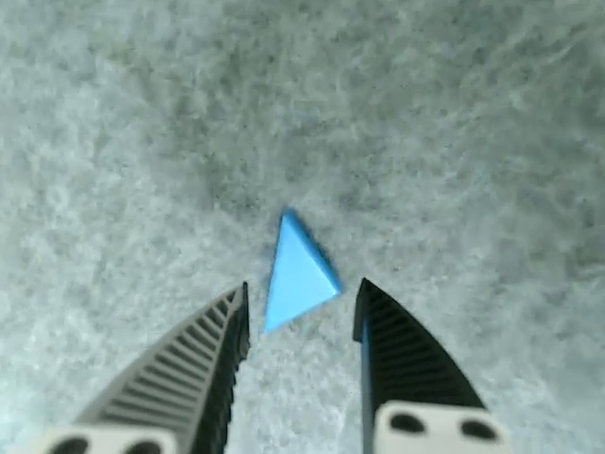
Operator: Is the spot at pixel (x=558, y=70) nearer the camera than the spot at pixel (x=22, y=205), or is it the reverse? Reply in plain English.
Robot: Of the spot at pixel (x=558, y=70) and the spot at pixel (x=22, y=205), the one in front from the camera's view is the spot at pixel (x=558, y=70).
Operator: how far between the spot at pixel (x=216, y=244) and the spot at pixel (x=558, y=70)
Reply in plain English.
Robot: The spot at pixel (x=216, y=244) and the spot at pixel (x=558, y=70) sit about 118 millimeters from each other.
Operator: Checking: how far is the spot at pixel (x=308, y=206) from my camera right now? Reply in plain English.
Robot: The spot at pixel (x=308, y=206) has a depth from the camera of 142 millimeters.
Operator: How far is the spot at pixel (x=143, y=171) from where the picture was taken? Reply in plain English.
Robot: The range from the camera to the spot at pixel (x=143, y=171) is 147 millimeters.
Operator: For this image, determine the depth of the spot at pixel (x=216, y=244). Reply in plain English.
Robot: The picture puts the spot at pixel (x=216, y=244) at a depth of 152 millimeters.
Operator: What's the distance from my viewpoint to the spot at pixel (x=578, y=337)? Reply in plain English.
Robot: From the lens, the spot at pixel (x=578, y=337) is about 153 millimeters away.
Operator: Depth to the spot at pixel (x=174, y=111), please. Reply in plain English.
Robot: From the viewpoint of this photo, the spot at pixel (x=174, y=111) is 139 millimeters away.
